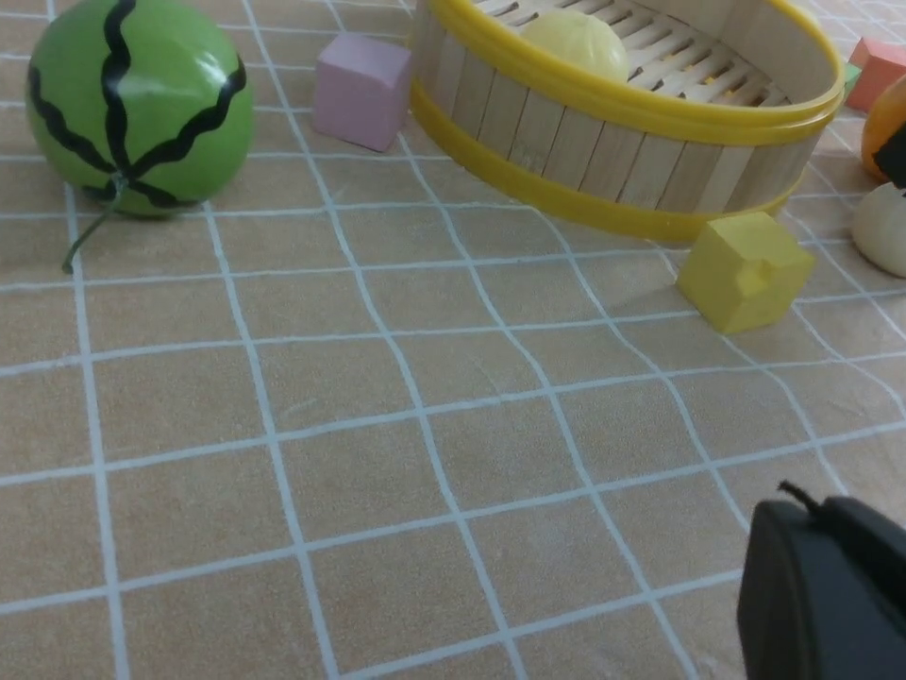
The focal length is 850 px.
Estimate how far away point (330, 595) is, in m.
0.22
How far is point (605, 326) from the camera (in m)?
0.33
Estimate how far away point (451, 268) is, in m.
0.33
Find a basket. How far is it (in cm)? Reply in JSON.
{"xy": [662, 152], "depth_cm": 35.4}
